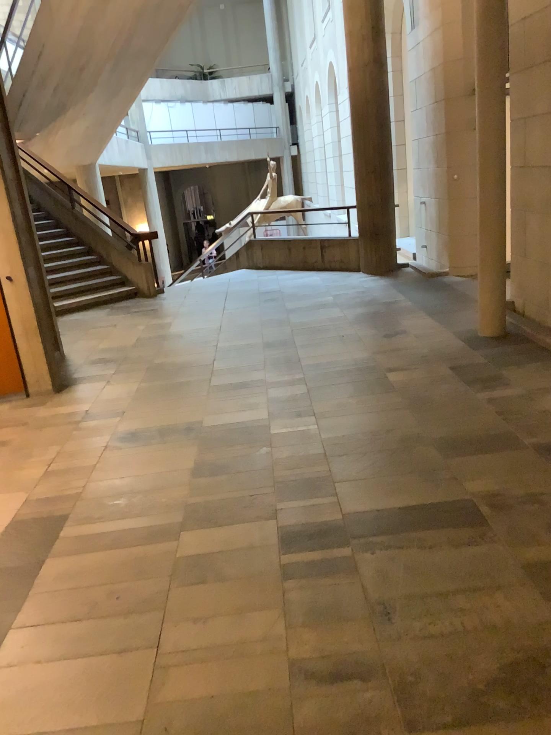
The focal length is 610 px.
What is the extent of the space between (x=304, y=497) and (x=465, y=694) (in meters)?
1.32

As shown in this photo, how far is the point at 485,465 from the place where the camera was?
10.2ft

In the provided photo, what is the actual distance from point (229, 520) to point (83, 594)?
0.73 m

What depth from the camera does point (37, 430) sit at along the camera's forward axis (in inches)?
172

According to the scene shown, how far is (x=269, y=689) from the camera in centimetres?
191

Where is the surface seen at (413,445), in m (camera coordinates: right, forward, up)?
(0.78, 3.42, -0.48)

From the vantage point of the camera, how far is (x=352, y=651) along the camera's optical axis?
2016 mm

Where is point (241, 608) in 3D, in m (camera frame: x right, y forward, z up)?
(-0.12, 2.28, -0.93)

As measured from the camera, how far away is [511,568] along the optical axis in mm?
2318

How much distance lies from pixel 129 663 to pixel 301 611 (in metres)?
0.62

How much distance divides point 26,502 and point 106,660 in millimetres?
1443

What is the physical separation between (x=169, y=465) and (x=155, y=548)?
0.85m

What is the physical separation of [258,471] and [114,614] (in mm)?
1201

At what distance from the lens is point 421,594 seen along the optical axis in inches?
88.3

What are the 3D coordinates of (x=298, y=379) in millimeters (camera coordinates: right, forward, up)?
(187, 4711, -151)

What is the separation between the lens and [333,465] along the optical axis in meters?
3.31

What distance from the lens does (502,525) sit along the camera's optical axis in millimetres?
2582

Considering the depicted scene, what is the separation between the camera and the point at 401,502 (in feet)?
9.39
